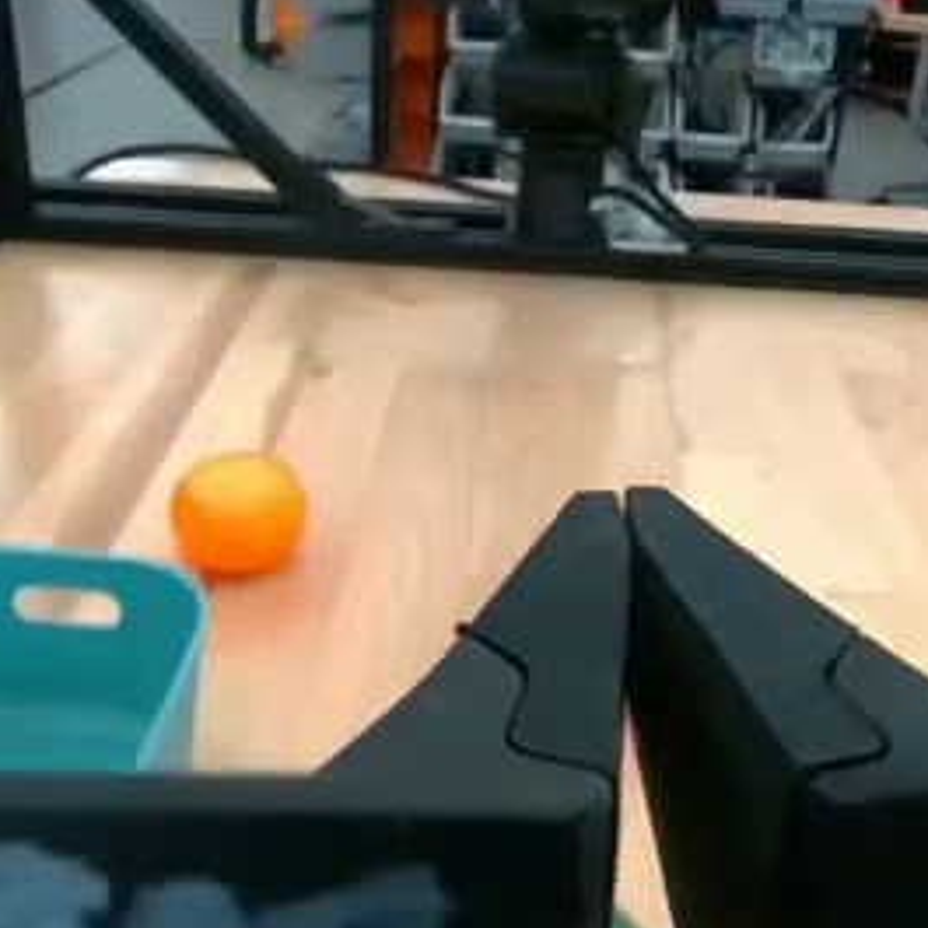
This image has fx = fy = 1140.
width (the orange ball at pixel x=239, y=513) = 5.2 cm
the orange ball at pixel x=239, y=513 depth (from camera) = 42.7 cm
